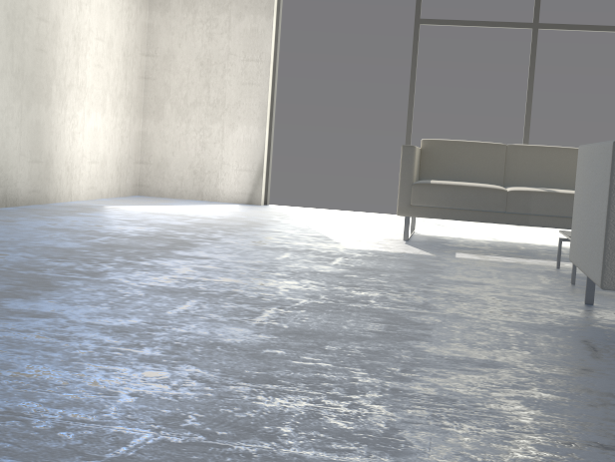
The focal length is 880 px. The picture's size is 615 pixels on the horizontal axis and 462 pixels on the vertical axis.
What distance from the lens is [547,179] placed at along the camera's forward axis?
5888 mm

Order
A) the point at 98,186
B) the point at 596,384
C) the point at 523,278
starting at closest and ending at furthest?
the point at 596,384 < the point at 523,278 < the point at 98,186

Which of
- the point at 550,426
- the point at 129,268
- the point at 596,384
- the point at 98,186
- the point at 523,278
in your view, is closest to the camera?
the point at 550,426

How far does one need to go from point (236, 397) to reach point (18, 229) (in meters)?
3.17

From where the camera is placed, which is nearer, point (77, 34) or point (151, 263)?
point (151, 263)

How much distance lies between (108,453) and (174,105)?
698cm

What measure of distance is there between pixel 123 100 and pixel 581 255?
5478mm

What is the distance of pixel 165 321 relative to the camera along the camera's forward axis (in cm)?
246

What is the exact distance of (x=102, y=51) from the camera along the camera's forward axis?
719cm

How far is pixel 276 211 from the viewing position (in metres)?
7.45

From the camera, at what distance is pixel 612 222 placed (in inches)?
102

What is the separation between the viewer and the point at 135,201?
747cm

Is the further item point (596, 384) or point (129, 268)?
point (129, 268)

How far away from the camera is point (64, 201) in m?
6.75

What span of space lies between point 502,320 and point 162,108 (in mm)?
5830

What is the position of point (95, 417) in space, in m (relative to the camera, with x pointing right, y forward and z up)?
(-0.38, 1.57, -0.33)

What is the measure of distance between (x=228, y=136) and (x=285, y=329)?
576cm

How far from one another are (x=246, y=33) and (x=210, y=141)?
3.39 feet

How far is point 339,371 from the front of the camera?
203 cm

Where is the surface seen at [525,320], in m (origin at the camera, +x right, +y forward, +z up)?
(0.71, 2.90, -0.29)

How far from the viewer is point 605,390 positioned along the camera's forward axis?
2040 millimetres

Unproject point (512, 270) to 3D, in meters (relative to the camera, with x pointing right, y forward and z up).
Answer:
(0.99, 4.29, -0.19)

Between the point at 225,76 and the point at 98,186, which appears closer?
the point at 98,186
